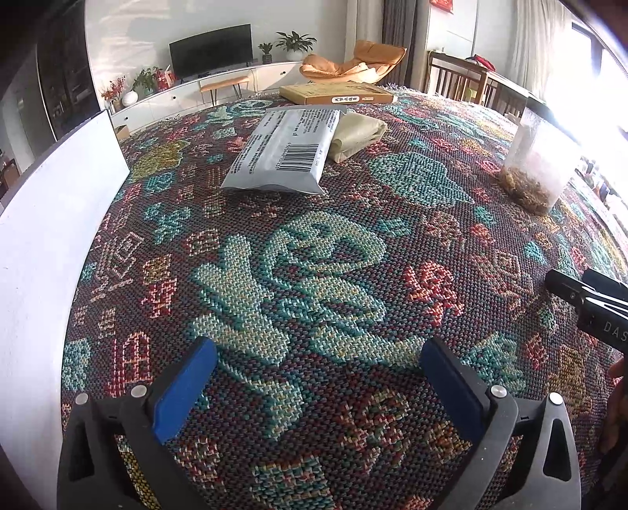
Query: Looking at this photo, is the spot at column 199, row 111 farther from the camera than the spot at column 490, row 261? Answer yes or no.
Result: Yes
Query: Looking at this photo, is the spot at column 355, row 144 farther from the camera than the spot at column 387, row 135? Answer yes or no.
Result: No
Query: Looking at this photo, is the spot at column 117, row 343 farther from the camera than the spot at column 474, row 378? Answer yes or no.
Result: Yes
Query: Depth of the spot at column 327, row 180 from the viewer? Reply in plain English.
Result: Roughly 19.2 cm.
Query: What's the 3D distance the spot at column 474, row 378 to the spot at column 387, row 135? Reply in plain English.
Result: My estimate is 27.5 cm.
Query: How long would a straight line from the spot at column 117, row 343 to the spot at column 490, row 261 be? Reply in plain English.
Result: About 25.6 cm, straight-line.
